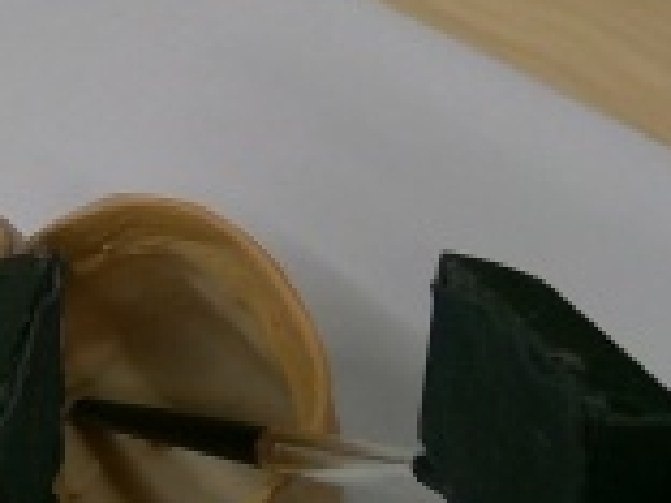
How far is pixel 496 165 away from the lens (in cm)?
28.7

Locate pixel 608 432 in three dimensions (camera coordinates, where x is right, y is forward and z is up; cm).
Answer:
(2.0, 7.4, -1.3)

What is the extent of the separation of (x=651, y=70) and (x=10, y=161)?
0.702 feet

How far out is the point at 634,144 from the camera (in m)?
0.289

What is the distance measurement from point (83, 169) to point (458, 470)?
0.220 meters

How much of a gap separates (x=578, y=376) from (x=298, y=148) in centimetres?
22.1

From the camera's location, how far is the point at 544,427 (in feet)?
0.265

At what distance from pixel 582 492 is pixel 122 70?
26.9 centimetres

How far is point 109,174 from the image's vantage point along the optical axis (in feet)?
0.954

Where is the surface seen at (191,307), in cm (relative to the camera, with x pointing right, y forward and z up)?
(-3.5, 21.9, -1.3)

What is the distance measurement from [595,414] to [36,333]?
0.049 meters

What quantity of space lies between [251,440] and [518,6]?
0.789 ft

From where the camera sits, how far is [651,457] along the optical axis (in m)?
0.075

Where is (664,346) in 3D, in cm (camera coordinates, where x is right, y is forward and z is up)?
(8.0, 25.3, -2.4)

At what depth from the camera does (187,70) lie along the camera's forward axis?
0.314 meters

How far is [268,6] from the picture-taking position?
0.330 m

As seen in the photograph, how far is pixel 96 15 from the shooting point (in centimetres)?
33.2

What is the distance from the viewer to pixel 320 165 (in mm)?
290
